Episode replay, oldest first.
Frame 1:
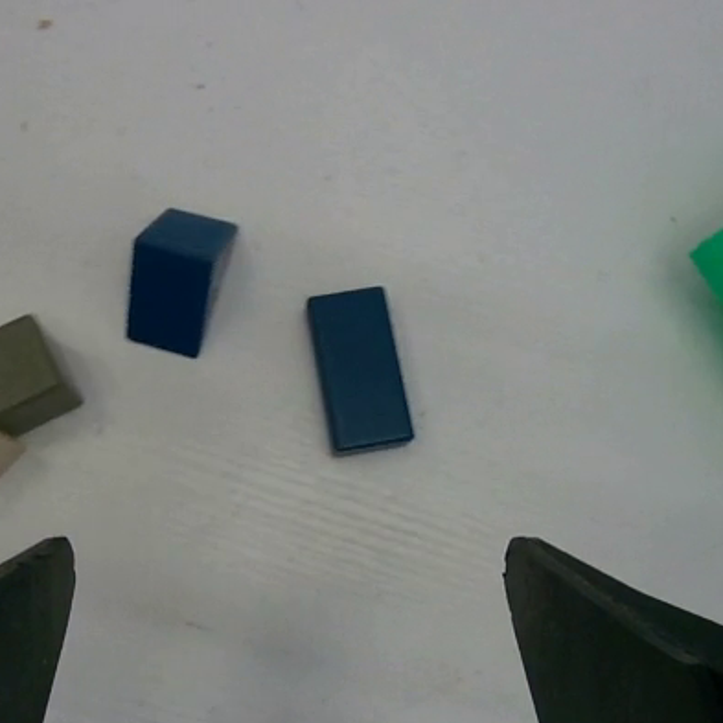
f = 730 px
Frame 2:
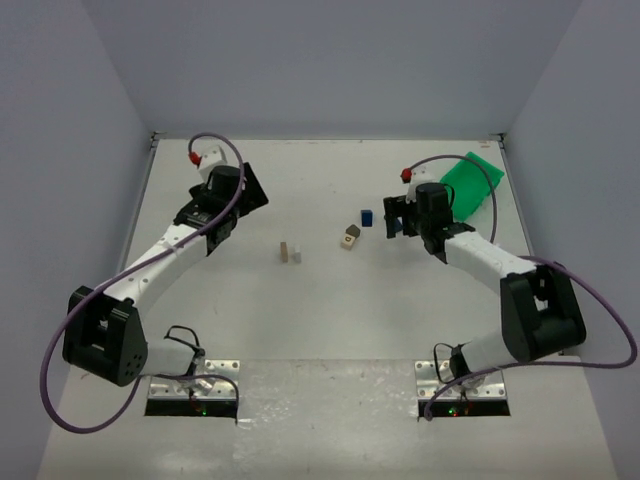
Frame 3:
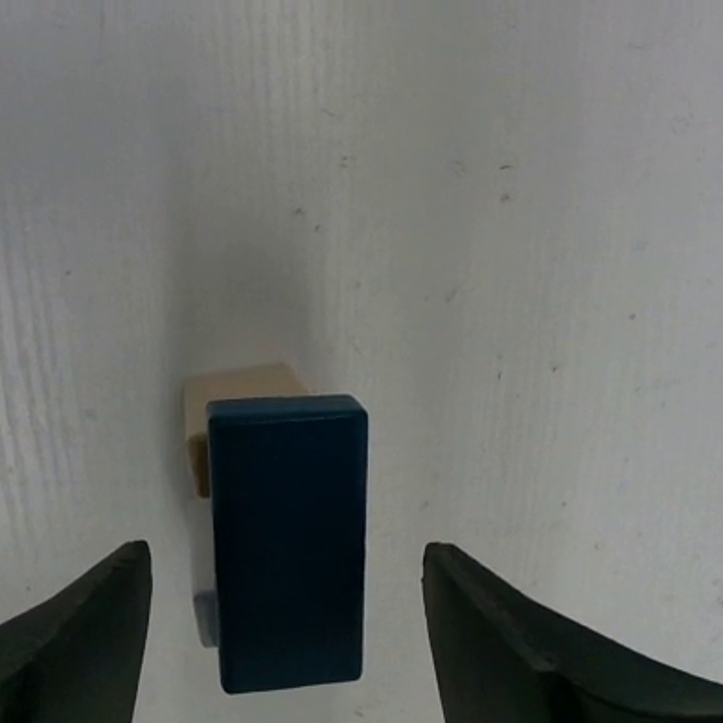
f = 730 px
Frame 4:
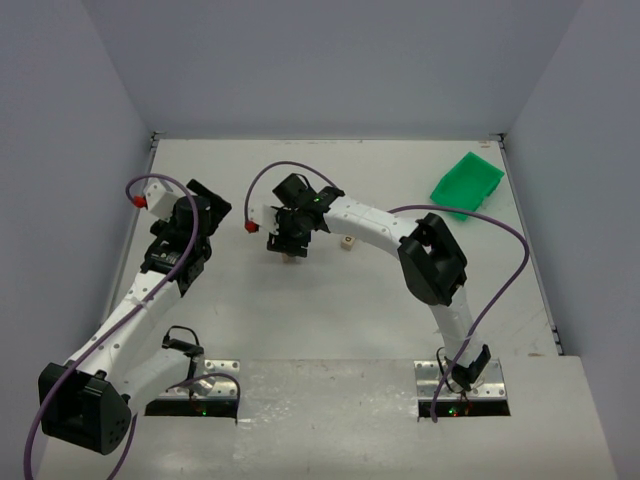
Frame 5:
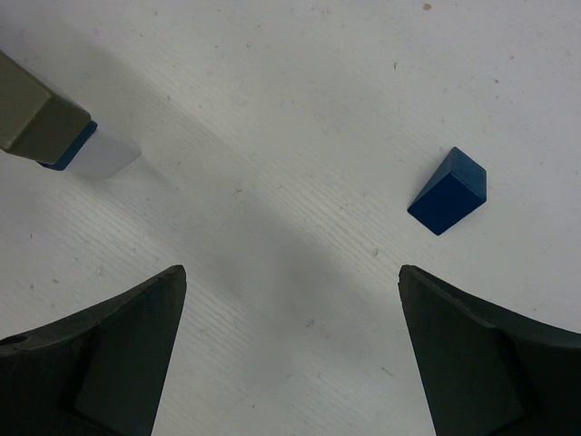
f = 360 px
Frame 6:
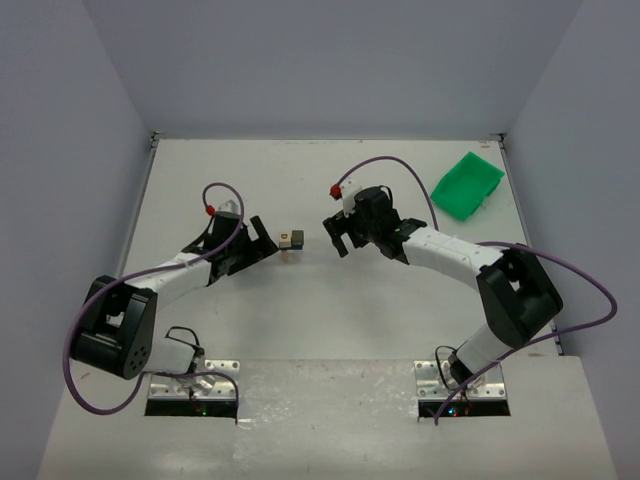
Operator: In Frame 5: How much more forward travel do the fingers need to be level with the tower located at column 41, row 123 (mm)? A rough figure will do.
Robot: 37 mm
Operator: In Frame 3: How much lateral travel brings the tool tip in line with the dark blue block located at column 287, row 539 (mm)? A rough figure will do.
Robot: left 1 mm
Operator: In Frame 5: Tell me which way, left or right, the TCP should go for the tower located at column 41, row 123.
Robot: left
